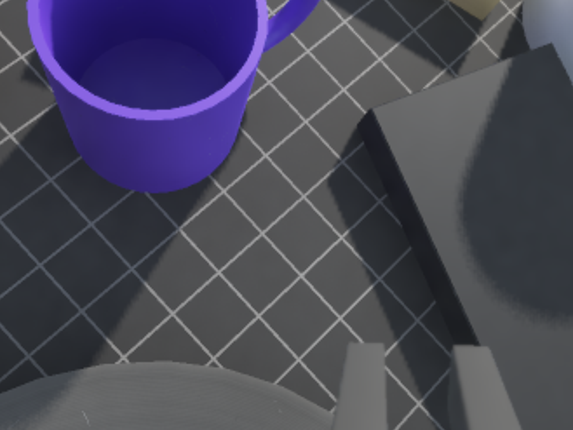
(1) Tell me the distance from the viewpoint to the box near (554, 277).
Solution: 30 cm.
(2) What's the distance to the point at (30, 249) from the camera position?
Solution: 29 cm.
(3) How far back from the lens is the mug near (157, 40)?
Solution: 31 cm.
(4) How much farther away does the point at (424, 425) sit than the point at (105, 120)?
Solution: 8 cm.
